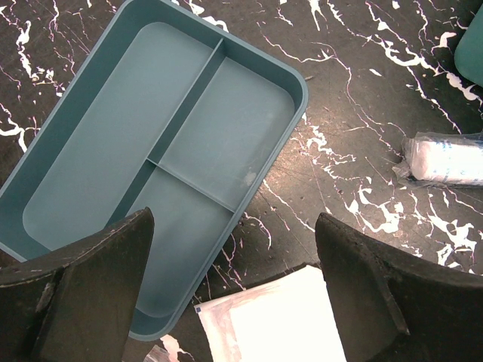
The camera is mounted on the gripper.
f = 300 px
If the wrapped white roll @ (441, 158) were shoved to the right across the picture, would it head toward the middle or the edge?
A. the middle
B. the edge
B

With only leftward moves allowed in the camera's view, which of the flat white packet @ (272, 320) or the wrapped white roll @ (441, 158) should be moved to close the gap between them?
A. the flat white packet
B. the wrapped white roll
B

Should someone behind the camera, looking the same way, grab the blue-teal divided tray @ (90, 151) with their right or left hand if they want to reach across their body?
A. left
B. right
B

